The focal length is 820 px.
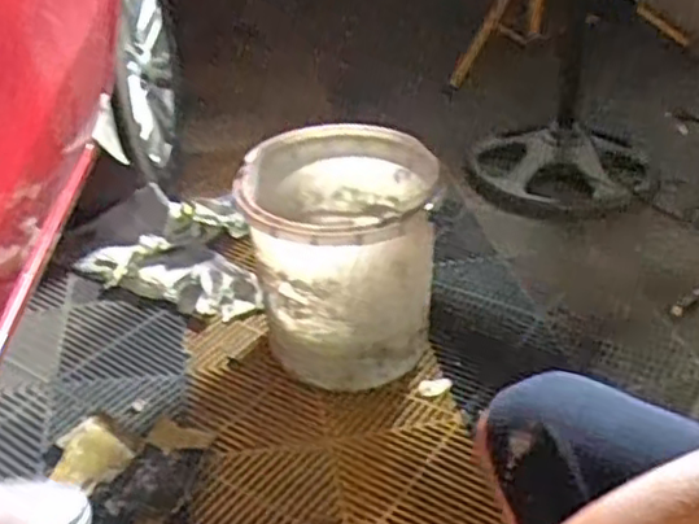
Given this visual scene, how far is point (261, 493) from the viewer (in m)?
1.08

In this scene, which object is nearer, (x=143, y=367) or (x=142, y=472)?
(x=142, y=472)

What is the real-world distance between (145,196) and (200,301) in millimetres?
276

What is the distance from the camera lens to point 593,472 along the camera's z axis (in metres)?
0.58

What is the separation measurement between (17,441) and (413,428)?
55.3 cm

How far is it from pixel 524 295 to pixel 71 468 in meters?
0.76

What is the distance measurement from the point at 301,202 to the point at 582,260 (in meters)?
0.62

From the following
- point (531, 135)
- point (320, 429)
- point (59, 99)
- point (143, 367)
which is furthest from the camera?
point (531, 135)

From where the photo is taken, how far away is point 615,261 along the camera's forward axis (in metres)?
1.65

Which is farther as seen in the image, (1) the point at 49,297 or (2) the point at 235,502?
(1) the point at 49,297

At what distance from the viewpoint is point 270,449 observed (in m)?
1.14

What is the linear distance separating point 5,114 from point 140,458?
1.553 feet

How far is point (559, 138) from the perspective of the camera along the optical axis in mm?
1633

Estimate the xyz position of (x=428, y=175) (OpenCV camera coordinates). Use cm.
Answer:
(12.3, -13.4, 127.4)

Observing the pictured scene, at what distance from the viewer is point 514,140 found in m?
1.68

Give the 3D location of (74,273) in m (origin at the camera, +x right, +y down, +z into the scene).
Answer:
(-0.496, 0.020, 1.494)

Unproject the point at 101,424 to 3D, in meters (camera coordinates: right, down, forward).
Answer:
(-0.354, 0.232, 1.182)

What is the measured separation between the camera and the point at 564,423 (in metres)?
0.61

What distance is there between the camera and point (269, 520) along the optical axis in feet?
3.42

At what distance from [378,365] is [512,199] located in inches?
23.88

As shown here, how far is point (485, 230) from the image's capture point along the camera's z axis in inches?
66.55

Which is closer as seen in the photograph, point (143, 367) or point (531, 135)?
point (143, 367)

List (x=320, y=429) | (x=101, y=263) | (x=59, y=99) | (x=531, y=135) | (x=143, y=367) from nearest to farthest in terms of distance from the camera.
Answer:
(x=59, y=99)
(x=320, y=429)
(x=143, y=367)
(x=101, y=263)
(x=531, y=135)
